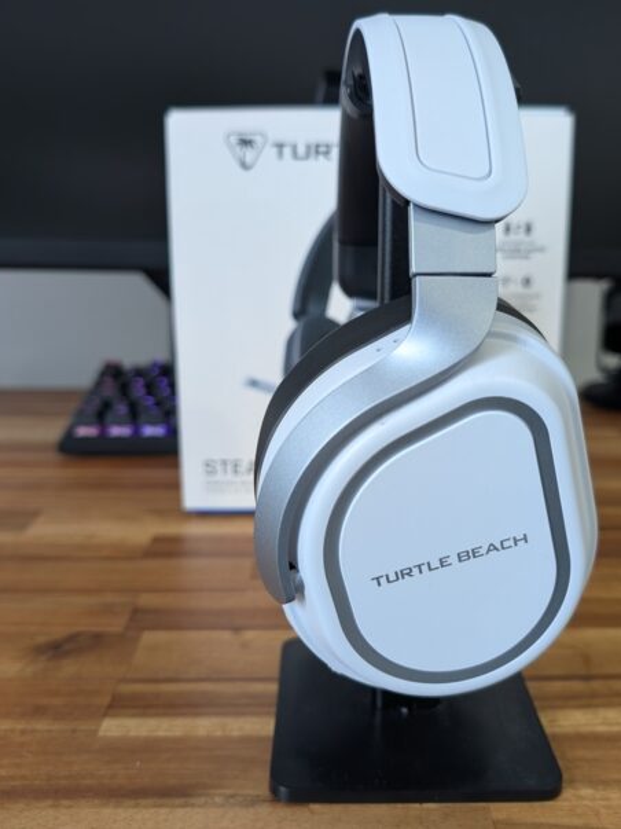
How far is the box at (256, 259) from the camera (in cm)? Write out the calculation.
Edge pixels: (170, 303), (566, 303)
Real span ≈ 26.4 cm
Span in pixels = 566 − 170 = 396 px
Focal length ≈ 760 px
Distance from the camera = focal length × real span ÷ span in pixels = 760 × 26.4 ÷ 396 = 50.7 cm
